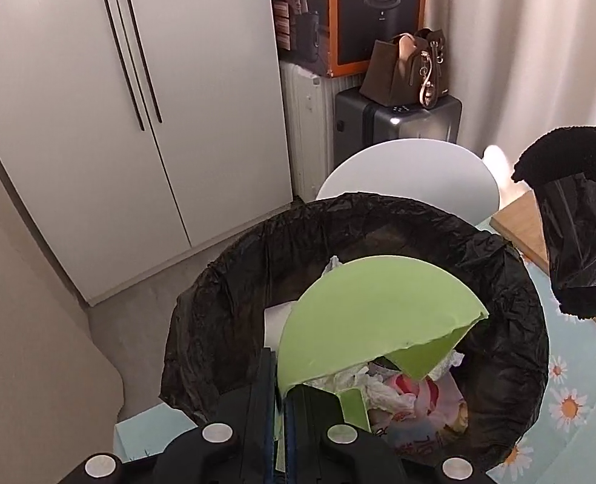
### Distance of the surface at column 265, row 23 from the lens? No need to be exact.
approximately 1123 mm

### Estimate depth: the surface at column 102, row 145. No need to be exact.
approximately 1051 mm

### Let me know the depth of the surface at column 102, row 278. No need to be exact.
approximately 1332 mm

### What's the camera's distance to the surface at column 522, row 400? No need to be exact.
approximately 183 mm

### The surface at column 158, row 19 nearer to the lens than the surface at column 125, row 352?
yes

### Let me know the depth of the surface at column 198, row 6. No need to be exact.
approximately 967 mm

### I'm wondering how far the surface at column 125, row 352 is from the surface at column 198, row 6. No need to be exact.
approximately 1223 mm

